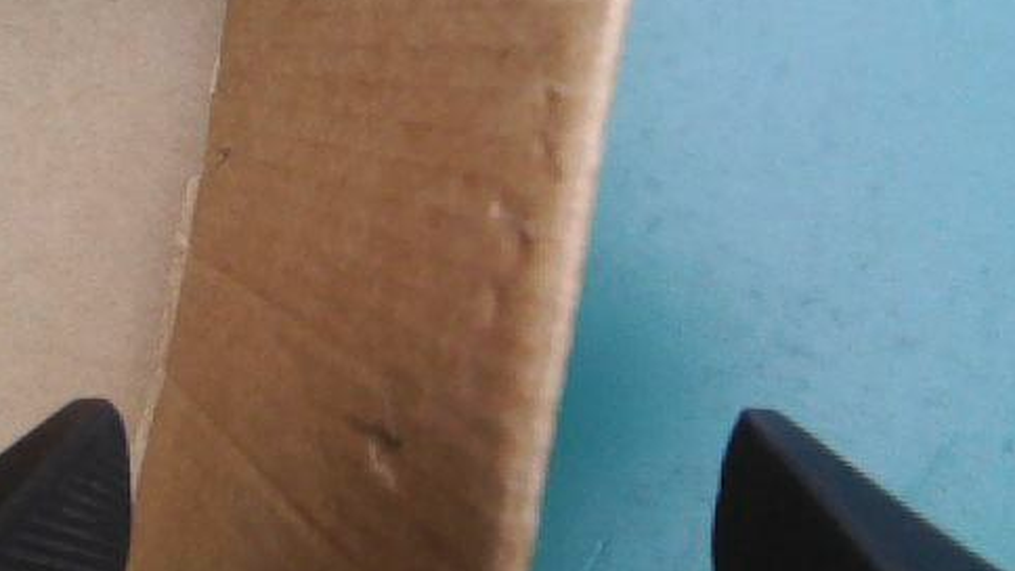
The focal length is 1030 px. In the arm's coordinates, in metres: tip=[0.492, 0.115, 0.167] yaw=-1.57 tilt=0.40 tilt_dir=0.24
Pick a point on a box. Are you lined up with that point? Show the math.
Box: at (185, 106)
Where the gripper would land: (457, 385)
Gap right in the image ≈ -0.055 m
Gap up in the image ≈ 0.053 m
Image right, in the arm's axes = (cos(yaw), sin(yaw)) = (cos(-1.57), sin(-1.57)) = (0.001, -1.000)
Image up, in the arm's axes = (-sin(yaw), cos(yaw)) = (1.000, 0.001)
Move = gap right * image right + gap up * image up = -0.055 * (0.001, -1.000) + 0.053 * (1.000, 0.001) = (0.053, 0.055) m
New position = tip + move = (0.492, 0.115) + (0.053, 0.055) = (0.545, 0.170) m
Distance to move = sqrt(0.053^2 + 0.055^2) = 0.076 m
Lined up (within 0.02 m)? 0.076 >= 0.02, so no
